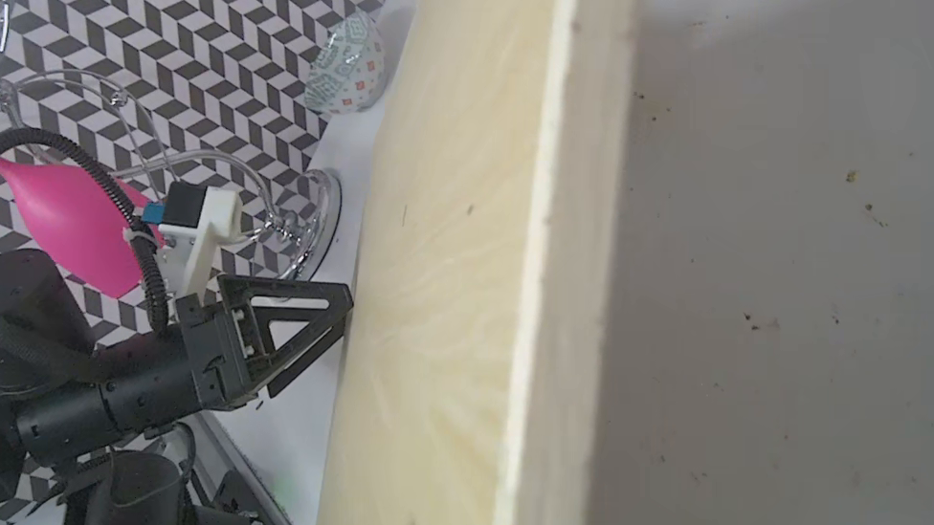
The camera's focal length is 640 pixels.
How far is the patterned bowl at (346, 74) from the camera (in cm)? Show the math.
Physical size ≈ 10.5 cm
Edge pixels: (324, 113), (376, 28)
Size in the image = √((376 − 324)² + (113 − 28)²) = 100 px
Distance from the camera = focal length × physical size ÷ size in the image = 640 × 10.5 ÷ 100 = 67.2 cm
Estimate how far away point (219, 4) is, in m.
0.765
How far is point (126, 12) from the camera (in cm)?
71.3
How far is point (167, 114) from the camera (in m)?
0.752
